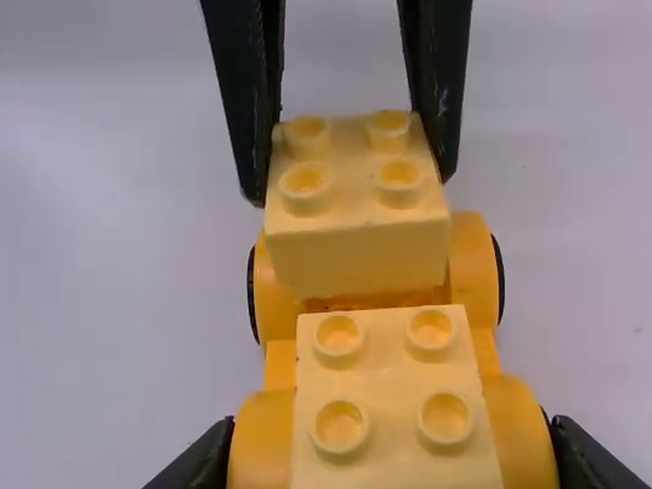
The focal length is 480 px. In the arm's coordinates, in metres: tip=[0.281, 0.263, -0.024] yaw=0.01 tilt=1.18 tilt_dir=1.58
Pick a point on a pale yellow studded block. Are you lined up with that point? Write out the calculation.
Pale yellow studded block: pixel (390, 401)
Where the gripper would land if lowered straight down: (397, 447)
Error right in the image: about -0.001 m
Error up in the image: about -0.001 m
Image right, in the arm's axes = (cos(yaw), sin(yaw)) = (cos(0.01), sin(0.01)) = (1.000, 0.010)
Image up, in the arm's axes = (-sin(yaw), cos(yaw)) = (-0.010, 1.000)
Move = error right * image right + error up * image up = -0.001 * (1.000, 0.010) + (-0.001) * (-0.010, 1.000) = (-0.001, -0.001) m
Target = tip + move = (0.281, 0.263) + (-0.001, -0.001) = (0.280, 0.262) m
Distance to move = sqrt((-0.001)^2 + (-0.001)^2) = 0.001 m
Lined up (within 0.02 m)? 0.001 < 0.02, so yes
